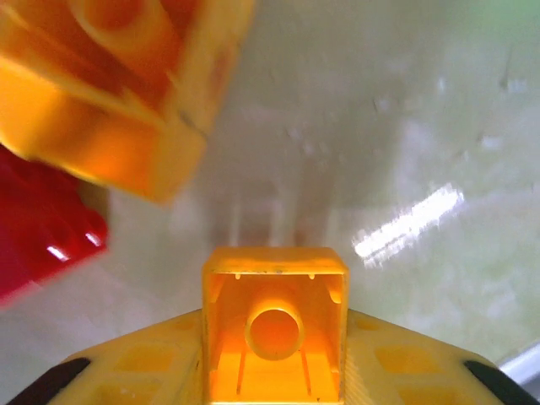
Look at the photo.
A straight line from point 72,202 to the yellow brick at 275,291 would be 0.057 m long.
Measured from the camera, the farther of point 399,31 and point 111,78 is point 399,31.
The yellow brick at 275,291 has a depth from the camera of 0.085 m.
The depth of point 321,276 is 0.083 m.
Point 72,202 sits 0.085 m from the camera.
Of point 59,134 and point 104,293, the one sitting further away is point 104,293.
Going straight from point 111,78 to point 399,31 covers 0.079 m.
